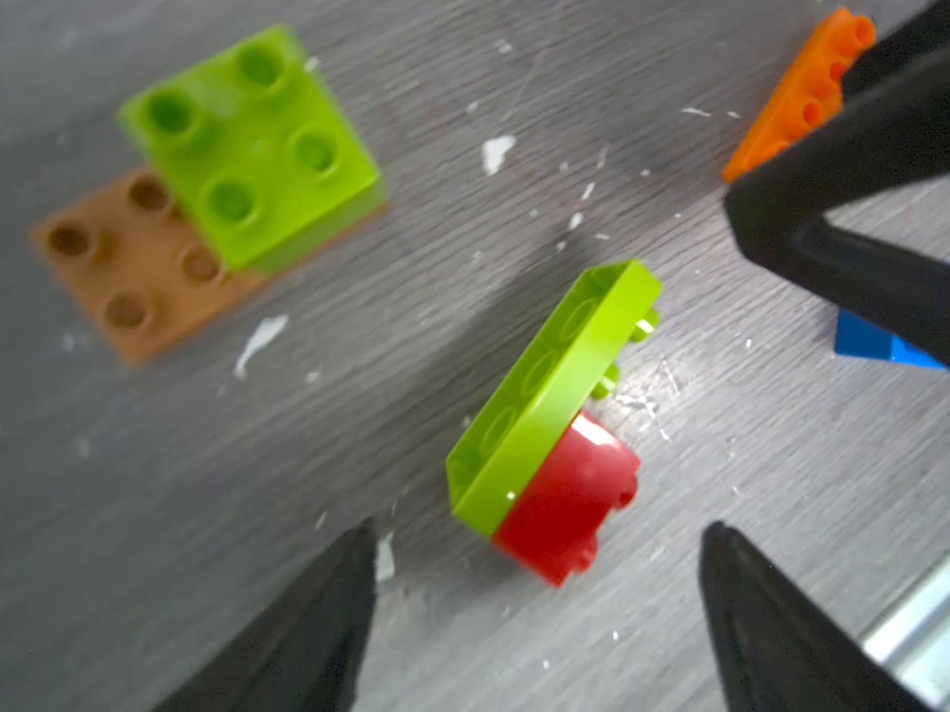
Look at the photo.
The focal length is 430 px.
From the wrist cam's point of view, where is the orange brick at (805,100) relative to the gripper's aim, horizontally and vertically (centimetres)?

About 8.4 cm right and 8.2 cm up.

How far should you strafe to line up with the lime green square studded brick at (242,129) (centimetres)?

My estimate is 5.1 cm left.

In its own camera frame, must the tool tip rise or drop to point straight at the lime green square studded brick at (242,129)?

The gripper should go up.

